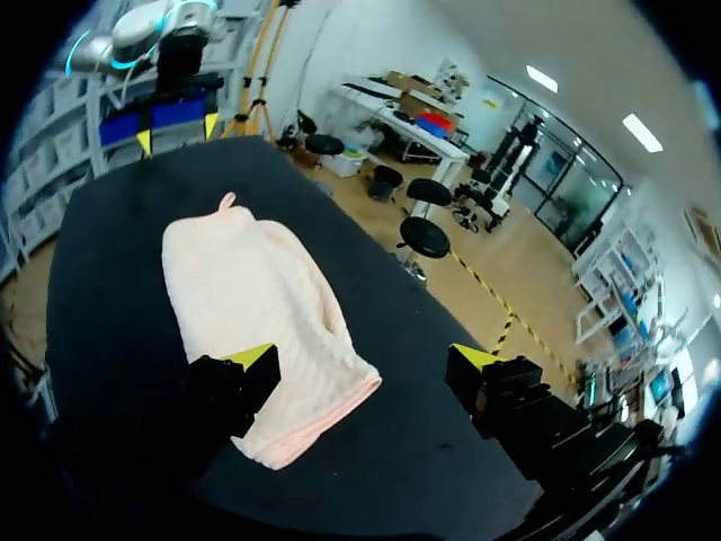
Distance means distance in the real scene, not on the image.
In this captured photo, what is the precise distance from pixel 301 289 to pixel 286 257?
0.065 metres

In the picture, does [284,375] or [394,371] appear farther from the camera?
[394,371]

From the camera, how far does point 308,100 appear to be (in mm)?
1849

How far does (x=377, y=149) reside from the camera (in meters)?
2.734

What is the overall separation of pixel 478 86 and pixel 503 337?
4220mm

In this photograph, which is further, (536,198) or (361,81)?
(536,198)

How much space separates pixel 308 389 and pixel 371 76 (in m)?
2.850

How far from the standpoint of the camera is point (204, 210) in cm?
37.9

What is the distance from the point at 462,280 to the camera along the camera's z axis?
65.07 inches

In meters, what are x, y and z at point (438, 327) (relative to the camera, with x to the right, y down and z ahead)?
(0.122, 0.099, 0.380)

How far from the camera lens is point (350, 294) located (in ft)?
1.221

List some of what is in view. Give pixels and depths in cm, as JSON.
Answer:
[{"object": "towel", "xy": [264, 303], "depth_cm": 29.9}]

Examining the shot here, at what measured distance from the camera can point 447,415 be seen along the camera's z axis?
0.275 meters

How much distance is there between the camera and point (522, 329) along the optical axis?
1502mm

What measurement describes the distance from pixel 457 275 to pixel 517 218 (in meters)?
2.345

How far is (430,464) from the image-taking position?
21.9 cm

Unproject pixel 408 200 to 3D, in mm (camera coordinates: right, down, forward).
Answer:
(390, -636, 2119)

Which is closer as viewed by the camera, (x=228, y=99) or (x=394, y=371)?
(x=394, y=371)
